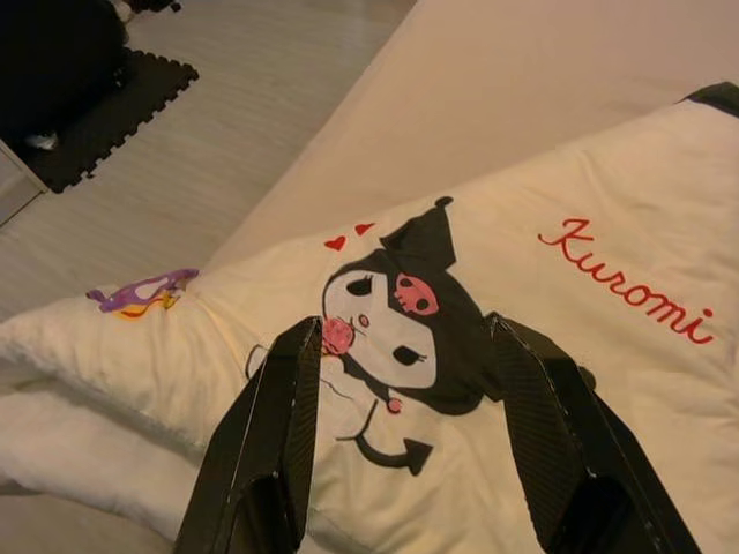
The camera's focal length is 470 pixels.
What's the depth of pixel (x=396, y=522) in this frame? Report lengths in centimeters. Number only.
26.1
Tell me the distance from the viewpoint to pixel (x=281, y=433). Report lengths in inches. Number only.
3.0
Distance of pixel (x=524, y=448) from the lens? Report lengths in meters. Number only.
0.093
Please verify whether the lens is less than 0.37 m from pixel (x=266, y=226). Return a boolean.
false
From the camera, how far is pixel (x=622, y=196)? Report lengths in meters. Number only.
0.430
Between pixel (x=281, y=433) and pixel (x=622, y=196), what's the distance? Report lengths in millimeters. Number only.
440
